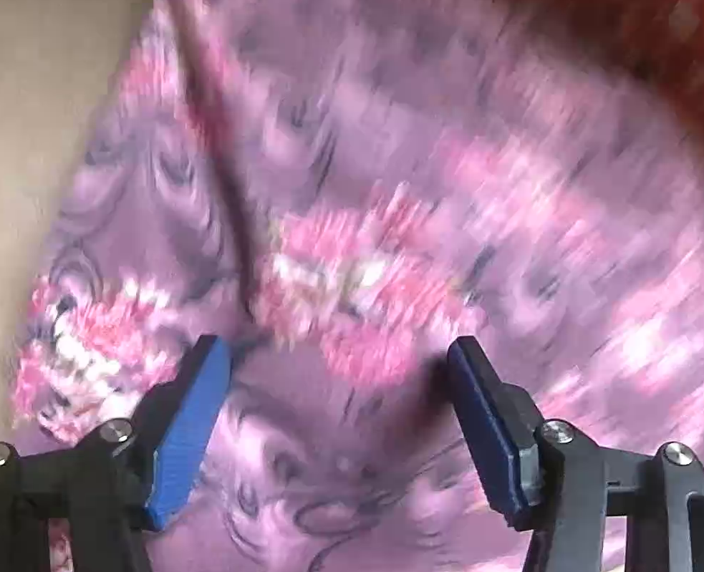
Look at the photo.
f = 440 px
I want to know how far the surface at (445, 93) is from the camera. roughly 15.7 cm
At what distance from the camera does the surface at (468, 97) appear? roughly 16.2 cm
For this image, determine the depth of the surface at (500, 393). roughly 9.5 cm
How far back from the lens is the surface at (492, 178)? roughly 15.7 cm
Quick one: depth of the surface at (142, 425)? roughly 7.7 cm
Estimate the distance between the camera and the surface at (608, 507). roughly 6.9 cm
